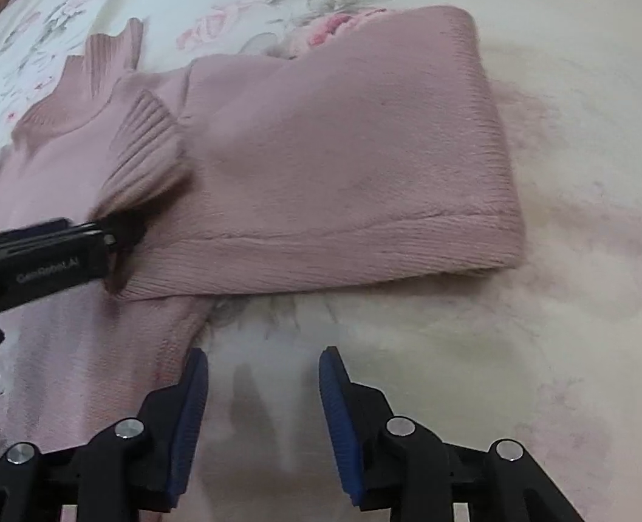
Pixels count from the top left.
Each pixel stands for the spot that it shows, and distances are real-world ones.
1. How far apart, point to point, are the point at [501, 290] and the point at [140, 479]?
0.141 meters
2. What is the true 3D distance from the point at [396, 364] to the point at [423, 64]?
0.126 meters
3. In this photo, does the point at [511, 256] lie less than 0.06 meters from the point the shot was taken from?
no
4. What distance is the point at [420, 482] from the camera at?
0.062 meters
